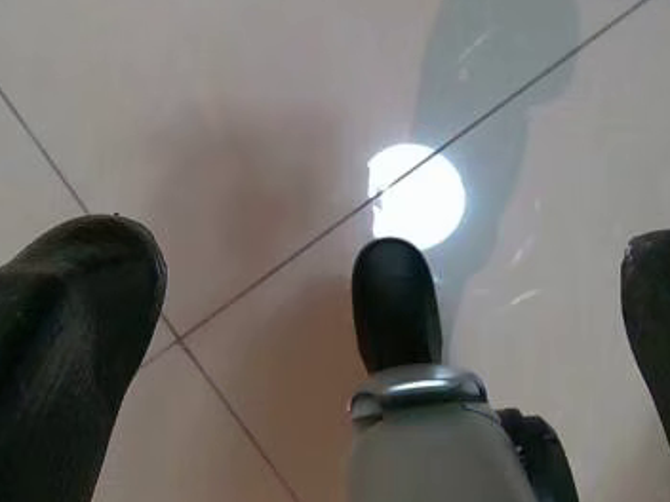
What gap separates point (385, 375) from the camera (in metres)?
0.34

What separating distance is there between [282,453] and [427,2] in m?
0.42

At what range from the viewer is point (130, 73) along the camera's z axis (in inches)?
25.70

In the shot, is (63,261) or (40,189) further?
(40,189)

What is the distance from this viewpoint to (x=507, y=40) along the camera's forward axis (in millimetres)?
646

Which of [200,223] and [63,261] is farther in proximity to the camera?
[200,223]

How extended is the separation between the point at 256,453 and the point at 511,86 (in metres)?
0.40

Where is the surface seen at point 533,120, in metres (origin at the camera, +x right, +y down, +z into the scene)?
(0.169, -0.111, 0.654)

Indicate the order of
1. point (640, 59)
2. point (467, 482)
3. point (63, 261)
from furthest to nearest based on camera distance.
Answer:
1. point (640, 59)
2. point (467, 482)
3. point (63, 261)

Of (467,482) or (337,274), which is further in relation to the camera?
(337,274)

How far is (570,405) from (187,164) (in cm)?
38.9

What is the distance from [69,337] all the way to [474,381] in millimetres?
279

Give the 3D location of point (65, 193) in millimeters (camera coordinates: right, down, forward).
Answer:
(-235, -50, 667)

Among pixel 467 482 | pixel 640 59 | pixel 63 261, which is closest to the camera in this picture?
pixel 63 261

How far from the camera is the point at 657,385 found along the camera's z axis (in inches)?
3.89

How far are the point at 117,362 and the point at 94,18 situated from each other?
62.6 cm

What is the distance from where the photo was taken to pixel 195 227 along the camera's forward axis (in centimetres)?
66.5

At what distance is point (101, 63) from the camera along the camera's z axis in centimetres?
65.3

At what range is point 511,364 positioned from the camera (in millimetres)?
674

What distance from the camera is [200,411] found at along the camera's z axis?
2.309 ft

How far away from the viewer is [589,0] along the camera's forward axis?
2.099 feet

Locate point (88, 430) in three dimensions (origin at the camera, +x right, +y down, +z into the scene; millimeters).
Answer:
(-25, 19, 81)

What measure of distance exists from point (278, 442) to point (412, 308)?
0.17 metres
